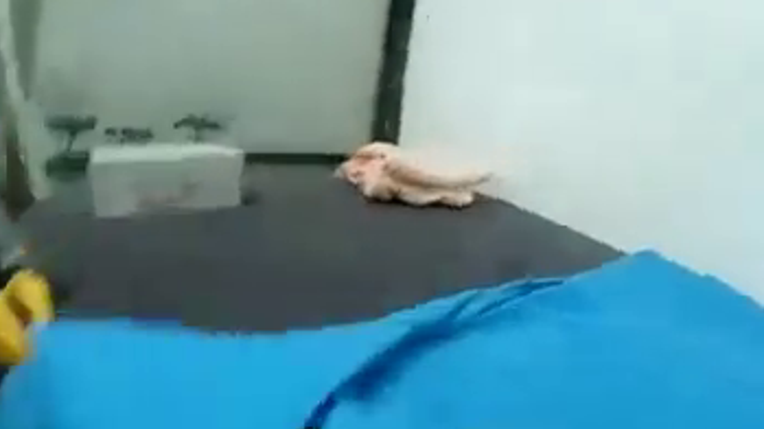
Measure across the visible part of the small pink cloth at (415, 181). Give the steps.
Actual span ≈ 20.6 cm
Opposite edges: (346, 160), (471, 198)
Span in the image = √((471 - 346)² + (198 - 160)²) = 131 px
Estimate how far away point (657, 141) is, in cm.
50.1
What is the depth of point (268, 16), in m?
0.842
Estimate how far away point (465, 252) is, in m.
0.481
